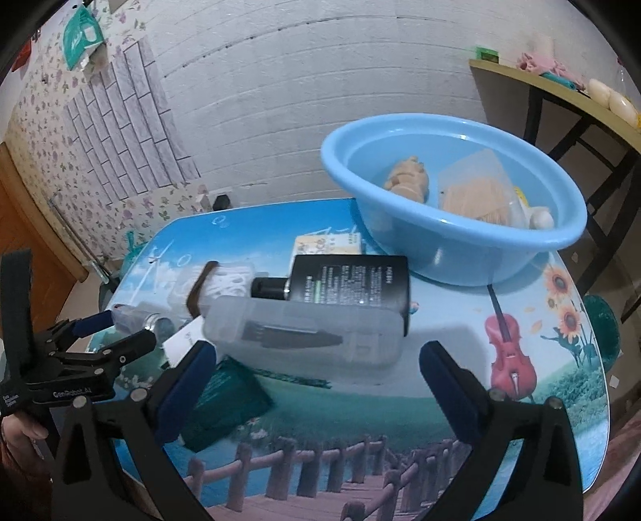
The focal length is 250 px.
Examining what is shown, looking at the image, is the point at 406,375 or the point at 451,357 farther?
the point at 406,375

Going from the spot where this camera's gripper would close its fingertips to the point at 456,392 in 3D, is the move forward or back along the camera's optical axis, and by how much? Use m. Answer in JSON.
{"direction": "back", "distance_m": 0.059}

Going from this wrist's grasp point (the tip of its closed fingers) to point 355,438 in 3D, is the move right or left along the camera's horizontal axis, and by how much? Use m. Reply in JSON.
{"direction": "right", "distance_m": 0.023}

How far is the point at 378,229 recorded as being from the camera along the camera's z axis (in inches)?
7.34

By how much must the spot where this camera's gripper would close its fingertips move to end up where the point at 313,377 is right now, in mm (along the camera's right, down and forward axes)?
(-4, 37, 28)

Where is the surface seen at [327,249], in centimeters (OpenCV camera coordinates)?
(0.9, -1.8, 21.4)

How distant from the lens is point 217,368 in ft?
0.546

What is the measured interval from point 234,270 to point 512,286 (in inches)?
10.27

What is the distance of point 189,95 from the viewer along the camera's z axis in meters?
0.527

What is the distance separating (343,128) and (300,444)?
0.933 ft

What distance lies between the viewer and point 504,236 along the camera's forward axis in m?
0.096

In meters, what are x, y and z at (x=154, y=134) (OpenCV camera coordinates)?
(-0.569, -0.473, 0.620)

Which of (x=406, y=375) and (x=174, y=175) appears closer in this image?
(x=406, y=375)

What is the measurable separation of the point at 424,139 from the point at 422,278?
19.0 centimetres

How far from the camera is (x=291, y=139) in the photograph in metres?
0.650

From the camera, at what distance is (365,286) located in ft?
0.558

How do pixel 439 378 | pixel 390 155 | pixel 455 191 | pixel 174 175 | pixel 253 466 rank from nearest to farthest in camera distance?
pixel 439 378 → pixel 253 466 → pixel 455 191 → pixel 390 155 → pixel 174 175

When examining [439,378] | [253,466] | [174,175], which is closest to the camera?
[439,378]

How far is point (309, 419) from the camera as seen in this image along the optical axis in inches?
5.59

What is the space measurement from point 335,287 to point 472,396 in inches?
4.81

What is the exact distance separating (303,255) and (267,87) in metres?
0.604

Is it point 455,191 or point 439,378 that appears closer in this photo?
point 439,378

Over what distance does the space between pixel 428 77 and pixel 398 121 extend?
16.57 inches

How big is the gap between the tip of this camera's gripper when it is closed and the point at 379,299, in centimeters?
5.7

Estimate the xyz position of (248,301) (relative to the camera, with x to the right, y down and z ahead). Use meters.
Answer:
(-0.041, 0.018, 0.140)

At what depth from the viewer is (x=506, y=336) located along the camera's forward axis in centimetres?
15.0

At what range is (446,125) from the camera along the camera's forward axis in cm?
24.8
